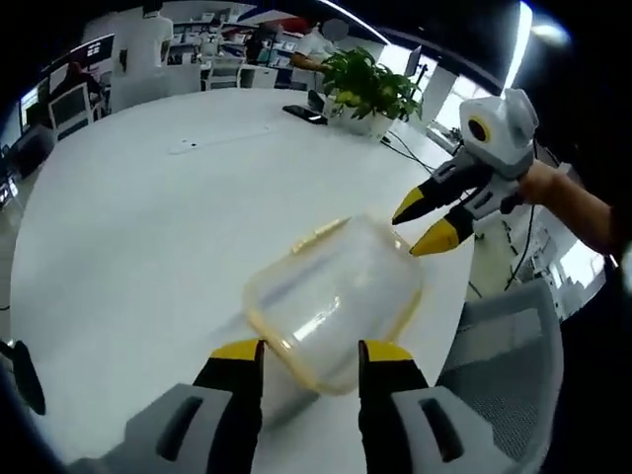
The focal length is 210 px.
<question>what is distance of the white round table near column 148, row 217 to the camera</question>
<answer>21.8 cm.</answer>
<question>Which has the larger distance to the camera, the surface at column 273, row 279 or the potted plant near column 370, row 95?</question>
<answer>The potted plant near column 370, row 95.</answer>
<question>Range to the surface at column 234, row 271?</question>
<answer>21.8 cm.</answer>
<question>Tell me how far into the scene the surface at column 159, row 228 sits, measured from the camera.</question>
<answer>21.5 cm.</answer>
